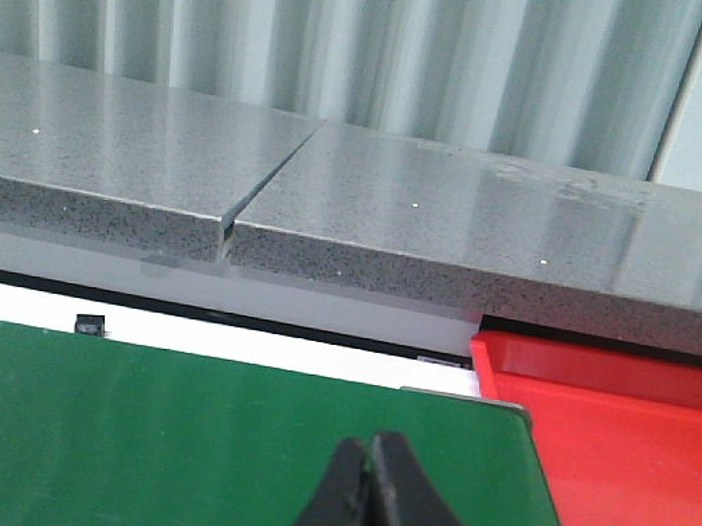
How far laterally do the gripper fingers have to travel to be aligned with the red tray @ <666, 458>? Tell me briefly. Answer: Around 22 cm to the right.
How far is the red tray @ <666, 458> in front of your fingers, counting only the gripper's forward direction? Tell me briefly. Answer: I'd say 33 cm.
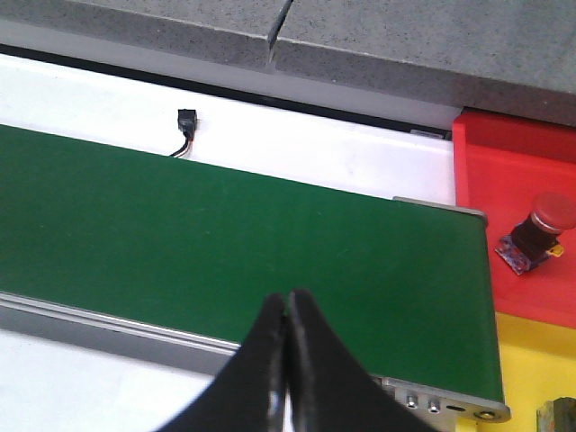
How far laterally do the gripper fingers have to travel to be aligned with the red button @ <538, 230>? Tell me briefly. Answer: Around 21 cm to the right.
How far is the red button @ <538, 230> in front of your fingers, counting only the gripper's forward direction? Tell me briefly. Answer: I'd say 25 cm.
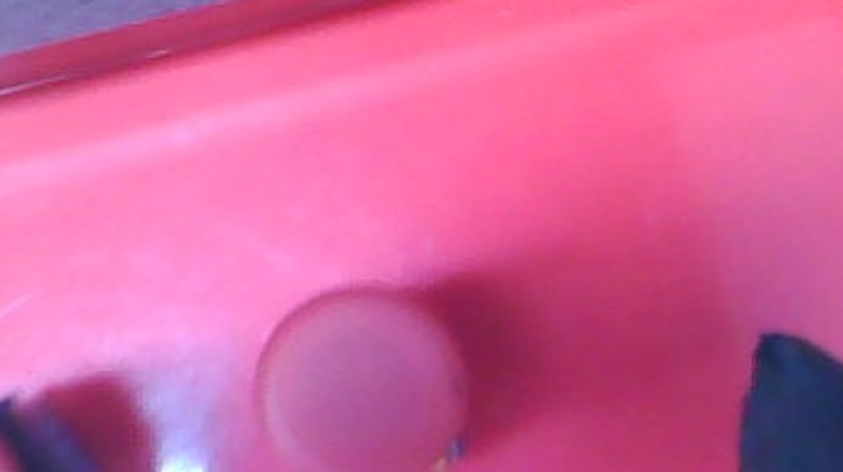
How far laterally do the gripper fingers have to travel to be aligned with the red tray @ <653, 189>? Tell me briefly. Answer: Around 8 cm to the right.
How far is the red tray @ <653, 189> in front of your fingers, counting only the gripper's forward direction? Tell me briefly. Answer: I'd say 17 cm.
